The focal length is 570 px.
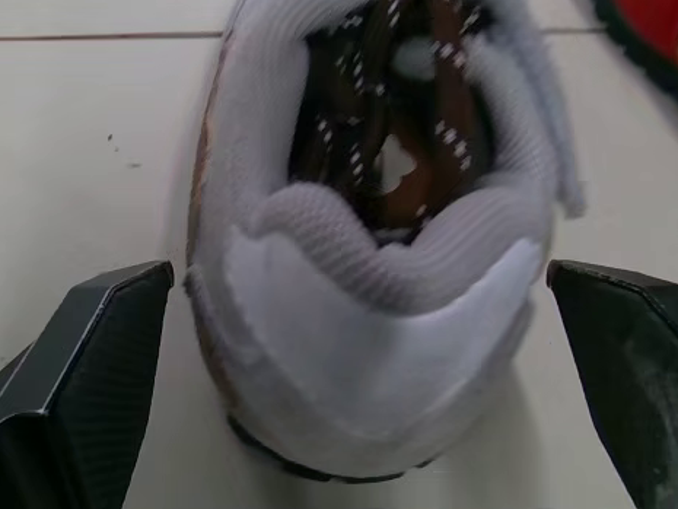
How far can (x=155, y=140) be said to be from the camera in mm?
143

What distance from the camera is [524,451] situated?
4.41 inches

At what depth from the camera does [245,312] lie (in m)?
0.074

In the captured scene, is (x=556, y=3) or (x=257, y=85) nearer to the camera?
(x=257, y=85)

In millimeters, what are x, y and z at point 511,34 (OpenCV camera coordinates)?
(30, -39, 102)

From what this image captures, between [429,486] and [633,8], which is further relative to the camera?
[633,8]

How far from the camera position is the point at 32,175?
0.132 metres

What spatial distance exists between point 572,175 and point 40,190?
0.115 metres

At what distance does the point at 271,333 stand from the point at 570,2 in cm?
18.7

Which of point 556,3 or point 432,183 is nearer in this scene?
point 432,183

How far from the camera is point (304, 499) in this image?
0.101 meters

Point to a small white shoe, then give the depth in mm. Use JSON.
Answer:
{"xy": [382, 267], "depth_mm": 71}

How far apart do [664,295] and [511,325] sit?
0.020m

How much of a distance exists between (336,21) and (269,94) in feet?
0.058

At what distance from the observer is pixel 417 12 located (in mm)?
91

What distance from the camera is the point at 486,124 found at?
0.315ft

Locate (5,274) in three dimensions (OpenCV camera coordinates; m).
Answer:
(-0.072, 0.004, 0.117)

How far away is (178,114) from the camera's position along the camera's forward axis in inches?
5.86
